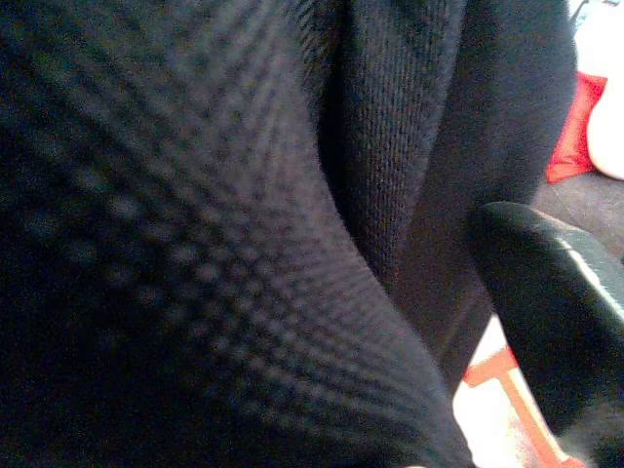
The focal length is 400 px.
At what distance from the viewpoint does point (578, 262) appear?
0.06 m

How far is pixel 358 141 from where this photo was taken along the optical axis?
7.0 cm

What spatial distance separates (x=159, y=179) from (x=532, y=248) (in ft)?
0.21

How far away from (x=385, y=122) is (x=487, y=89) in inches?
1.18

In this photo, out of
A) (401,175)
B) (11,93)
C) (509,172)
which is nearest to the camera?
(11,93)

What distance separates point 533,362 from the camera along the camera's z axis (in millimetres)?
68

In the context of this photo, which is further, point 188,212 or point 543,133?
point 543,133

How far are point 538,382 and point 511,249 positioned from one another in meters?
0.03

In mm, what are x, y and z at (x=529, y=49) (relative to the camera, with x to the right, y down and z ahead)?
(46, -38, 82)

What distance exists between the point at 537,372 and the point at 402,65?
0.187 feet

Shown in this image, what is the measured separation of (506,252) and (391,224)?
0.02 meters

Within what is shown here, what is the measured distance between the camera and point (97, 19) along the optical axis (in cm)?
4.9

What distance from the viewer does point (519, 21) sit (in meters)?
0.08

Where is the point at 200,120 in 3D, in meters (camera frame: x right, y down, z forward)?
(-0.015, -0.014, 0.051)

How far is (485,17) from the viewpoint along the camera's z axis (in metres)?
0.07

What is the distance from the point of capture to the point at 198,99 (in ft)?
0.16

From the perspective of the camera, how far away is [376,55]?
0.210ft

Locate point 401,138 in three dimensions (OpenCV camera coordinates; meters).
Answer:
(0.015, -0.016, 0.068)

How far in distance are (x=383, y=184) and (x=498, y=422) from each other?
102.2 cm

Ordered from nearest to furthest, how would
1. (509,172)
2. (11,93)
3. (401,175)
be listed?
(11,93)
(401,175)
(509,172)

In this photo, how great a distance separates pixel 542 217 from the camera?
8.0cm

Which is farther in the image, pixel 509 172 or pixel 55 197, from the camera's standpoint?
pixel 509 172

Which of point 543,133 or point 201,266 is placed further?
point 543,133
